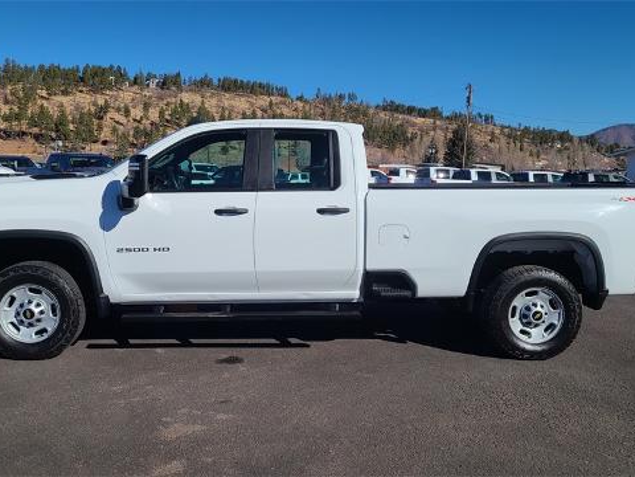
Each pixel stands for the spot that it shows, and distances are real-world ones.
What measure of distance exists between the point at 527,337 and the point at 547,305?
327mm

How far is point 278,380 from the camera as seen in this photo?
188 inches

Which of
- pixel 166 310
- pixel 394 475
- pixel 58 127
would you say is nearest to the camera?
pixel 394 475

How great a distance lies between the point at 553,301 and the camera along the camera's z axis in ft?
17.8

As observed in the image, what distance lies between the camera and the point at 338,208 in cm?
511

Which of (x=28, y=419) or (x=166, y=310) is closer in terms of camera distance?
(x=28, y=419)

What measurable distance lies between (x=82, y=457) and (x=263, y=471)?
1062mm

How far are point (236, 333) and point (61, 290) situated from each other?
169 centimetres

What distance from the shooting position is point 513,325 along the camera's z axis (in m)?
5.42

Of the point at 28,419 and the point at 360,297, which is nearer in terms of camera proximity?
the point at 28,419

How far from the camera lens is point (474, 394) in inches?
180

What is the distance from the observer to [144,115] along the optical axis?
70983mm

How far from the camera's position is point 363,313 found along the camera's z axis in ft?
22.6

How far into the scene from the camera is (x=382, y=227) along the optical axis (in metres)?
5.17

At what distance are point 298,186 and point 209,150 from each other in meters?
0.84

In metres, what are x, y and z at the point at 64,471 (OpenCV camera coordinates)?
(-1.40, 1.28, 3.38)

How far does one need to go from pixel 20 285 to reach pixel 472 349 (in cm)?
401

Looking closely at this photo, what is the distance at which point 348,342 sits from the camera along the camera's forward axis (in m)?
5.81

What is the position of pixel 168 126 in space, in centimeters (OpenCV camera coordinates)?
(-1635, -1228, 6744)

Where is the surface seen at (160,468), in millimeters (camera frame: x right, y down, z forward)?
(-879, 1286, 3439)

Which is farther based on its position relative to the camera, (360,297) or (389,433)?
(360,297)

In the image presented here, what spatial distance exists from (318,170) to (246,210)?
2.37 feet

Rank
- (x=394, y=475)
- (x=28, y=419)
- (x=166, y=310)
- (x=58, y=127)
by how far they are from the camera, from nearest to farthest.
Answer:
(x=394, y=475)
(x=28, y=419)
(x=166, y=310)
(x=58, y=127)
